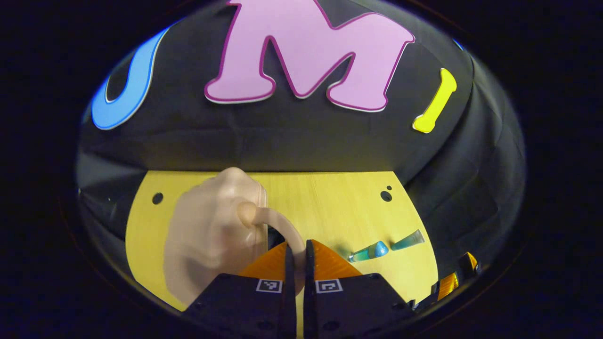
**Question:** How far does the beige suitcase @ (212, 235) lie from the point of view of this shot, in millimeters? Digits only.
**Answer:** 125

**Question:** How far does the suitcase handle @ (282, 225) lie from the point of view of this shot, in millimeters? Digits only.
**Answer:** 128

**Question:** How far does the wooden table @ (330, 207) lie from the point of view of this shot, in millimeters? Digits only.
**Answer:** 472

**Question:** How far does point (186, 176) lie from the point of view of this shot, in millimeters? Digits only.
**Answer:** 423

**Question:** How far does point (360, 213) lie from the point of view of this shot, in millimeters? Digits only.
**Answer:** 466

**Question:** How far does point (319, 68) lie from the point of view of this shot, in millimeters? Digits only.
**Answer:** 188

